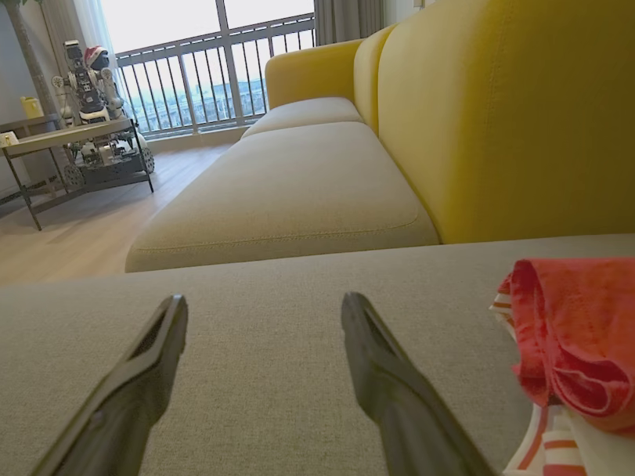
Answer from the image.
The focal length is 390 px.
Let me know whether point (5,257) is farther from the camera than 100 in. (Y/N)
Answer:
N
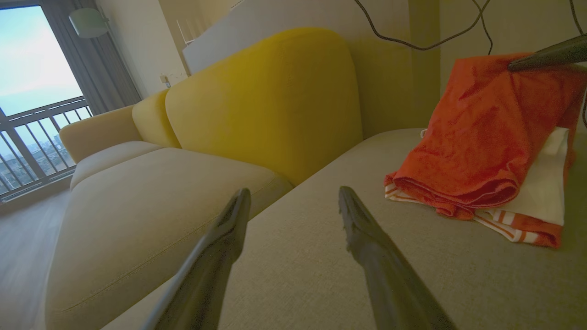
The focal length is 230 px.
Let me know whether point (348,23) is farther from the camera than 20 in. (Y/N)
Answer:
Y
